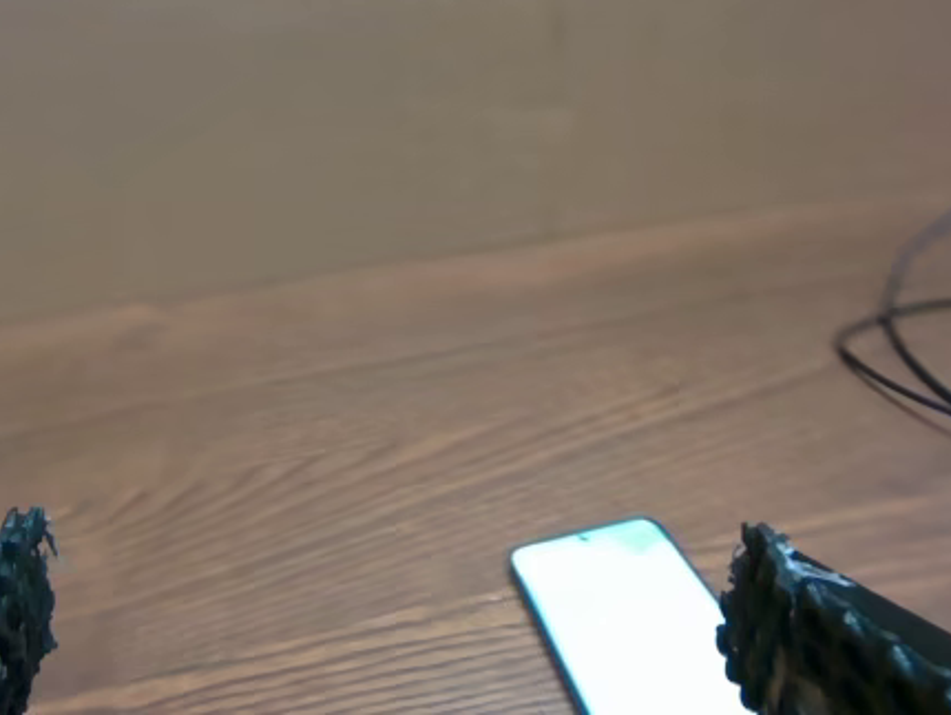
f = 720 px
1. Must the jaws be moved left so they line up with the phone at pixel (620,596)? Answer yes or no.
No
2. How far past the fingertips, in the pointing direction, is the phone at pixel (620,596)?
Something like 15.4 cm.
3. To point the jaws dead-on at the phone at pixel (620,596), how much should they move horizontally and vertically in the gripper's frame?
Shift 9.7 cm right and 17.2 cm down.
